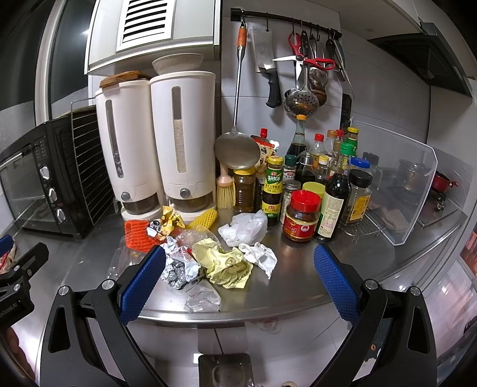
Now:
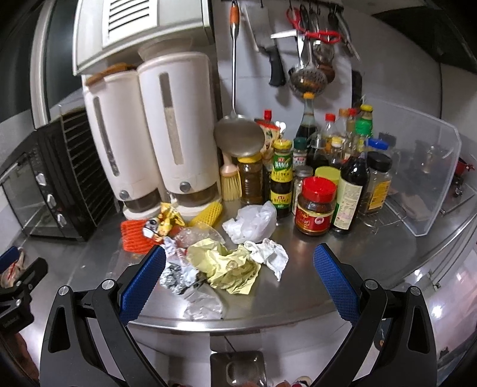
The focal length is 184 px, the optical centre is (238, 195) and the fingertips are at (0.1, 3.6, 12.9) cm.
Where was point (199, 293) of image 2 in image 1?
[199, 287]
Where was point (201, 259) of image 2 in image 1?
[203, 256]
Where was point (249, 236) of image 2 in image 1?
[243, 239]
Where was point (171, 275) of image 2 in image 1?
[173, 271]
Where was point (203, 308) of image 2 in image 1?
[203, 300]
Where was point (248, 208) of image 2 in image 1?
[241, 215]
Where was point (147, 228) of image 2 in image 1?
[151, 227]
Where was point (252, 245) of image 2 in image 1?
[246, 247]
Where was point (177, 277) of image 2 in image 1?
[178, 273]
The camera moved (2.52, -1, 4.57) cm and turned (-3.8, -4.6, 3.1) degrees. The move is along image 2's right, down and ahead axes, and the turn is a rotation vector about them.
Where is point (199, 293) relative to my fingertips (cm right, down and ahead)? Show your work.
In image 1: (199, 287)
Lens distortion: significant, but it mostly cancels in the depth
Without the rotation = (199, 287) rotated by (3.8, 4.6, -3.1) degrees = (220, 273)
Shift in x = 220 - 199 = 21 px
Pixels from centre = 220 - 238 = -18 px
Depth = (focal length × move right - pixels from centre × move ahead) / shift = (184 × 2.52 - (-18) × 4.57) / 21 = (463.68 - (-82.26)) / 21 = 545.94 / 21 = 26.0 cm
Right of the camera ≈ -6.2 cm
Down from the camera ≈ 15.7 cm
From the fingertips = (right, down, depth) - fingertips = (-6.2, 15.7, 26.0) - (0.1, 3.6, 12.9) = (-6.3, 12.1, 13.1) cm
Between the fingers? no
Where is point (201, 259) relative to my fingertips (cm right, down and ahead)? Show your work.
In image 1: (203, 256)
Lens distortion: small
Without the rotation = (203, 256) rotated by (3.8, 4.6, -3.1) degrees = (222, 243)
Shift in x = 222 - 201 = 21 px
Pixels from centre = 222 - 238 = -16 px
Depth = (focal length × move right - pixels from centre × move ahead) / shift = (184 × 2.52 - (-16) × 4.57) / 21 = (463.68 - (-73.12)) / 21 = 536.8 / 21 = 25.6 cm
Right of the camera ≈ -5.4 cm
Down from the camera ≈ 9.4 cm
From the fingertips = (right, down, depth) - fingertips = (-5.4, 9.4, 25.6) - (0.1, 3.6, 12.9) = (-5.5, 5.8, 12.7) cm
Between the fingers? no
